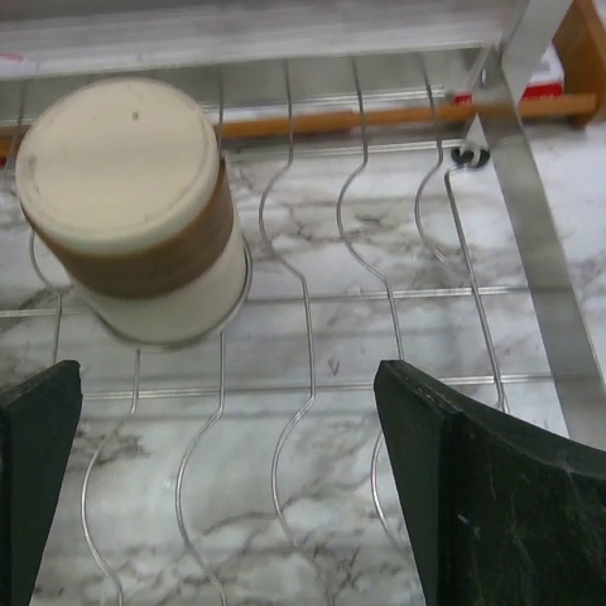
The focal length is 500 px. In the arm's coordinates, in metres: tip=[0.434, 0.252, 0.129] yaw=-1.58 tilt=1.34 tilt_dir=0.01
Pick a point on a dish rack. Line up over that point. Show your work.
Dish rack: at (230, 480)
Where the gripper would land: (254, 439)
Error right in the picture ≈ -0.012 m
Error up in the picture ≈ -0.019 m
Picture right, in the arm's axes = (cos(yaw), sin(yaw)) = (cos(-1.58), sin(-1.58)) = (-0.009, -1.000)
Picture up, in the arm's axes = (-sin(yaw), cos(yaw)) = (1.000, -0.009)
Move = error right × picture right + error up × picture up = -0.012 × (-0.009, -1.000) + (-0.019) × (1.000, -0.009) = (-0.019, 0.012) m
Target = tip + move = (0.434, 0.252) + (-0.019, 0.012) = (0.415, 0.264) m
Distance to move = √((-0.019)² + 0.012²) = 0.022 m
Lined up to begin with (within 0.02 m)? 0.022 ≥ 0.02, so no
